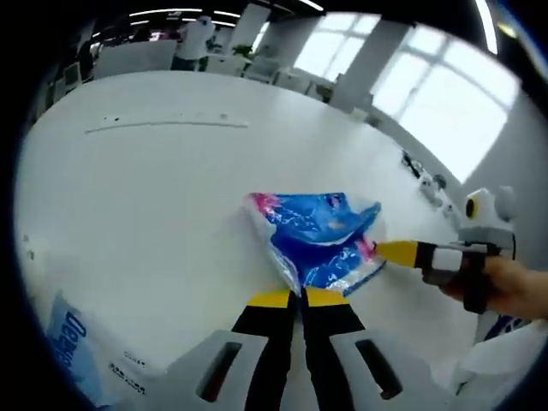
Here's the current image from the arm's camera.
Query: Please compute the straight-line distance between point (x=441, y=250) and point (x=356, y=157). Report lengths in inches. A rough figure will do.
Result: 13 inches
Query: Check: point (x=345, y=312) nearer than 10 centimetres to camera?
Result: yes
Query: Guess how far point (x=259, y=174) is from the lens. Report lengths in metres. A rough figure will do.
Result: 0.20 metres
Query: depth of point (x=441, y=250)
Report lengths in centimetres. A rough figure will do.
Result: 13 centimetres
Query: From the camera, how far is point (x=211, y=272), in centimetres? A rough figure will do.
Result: 11 centimetres
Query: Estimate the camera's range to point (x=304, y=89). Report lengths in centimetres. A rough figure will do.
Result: 276 centimetres
